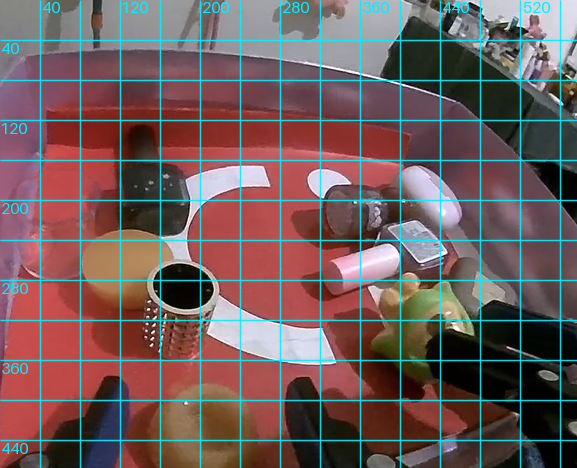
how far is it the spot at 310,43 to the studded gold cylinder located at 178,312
1482mm
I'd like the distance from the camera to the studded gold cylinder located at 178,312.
122mm
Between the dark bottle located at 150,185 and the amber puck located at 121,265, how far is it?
49mm
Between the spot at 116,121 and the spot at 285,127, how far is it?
109mm
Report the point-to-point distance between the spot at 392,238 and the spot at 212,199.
101mm
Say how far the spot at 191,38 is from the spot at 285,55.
359mm
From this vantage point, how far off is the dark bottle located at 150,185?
180mm
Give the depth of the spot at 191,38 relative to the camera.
1223mm
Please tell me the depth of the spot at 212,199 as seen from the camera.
217mm
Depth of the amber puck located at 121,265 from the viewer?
146mm
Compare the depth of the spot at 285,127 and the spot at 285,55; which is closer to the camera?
The spot at 285,127
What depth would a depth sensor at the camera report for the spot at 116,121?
212mm
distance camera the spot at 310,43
1391mm
